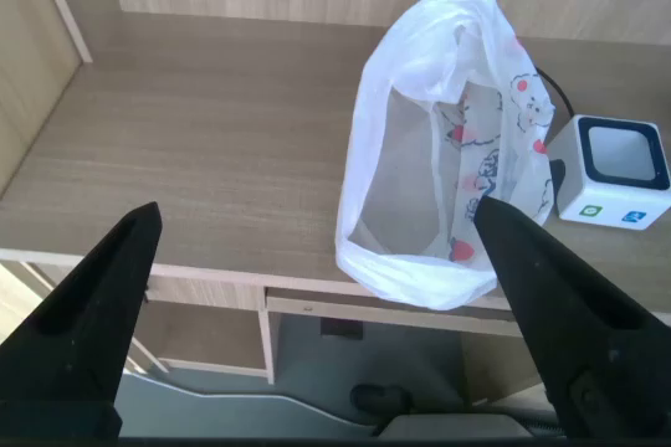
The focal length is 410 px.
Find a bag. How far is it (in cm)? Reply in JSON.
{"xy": [426, 148], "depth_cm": 51.2}
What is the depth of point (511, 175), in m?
0.419
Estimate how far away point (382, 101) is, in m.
0.438
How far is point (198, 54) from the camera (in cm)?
61.9
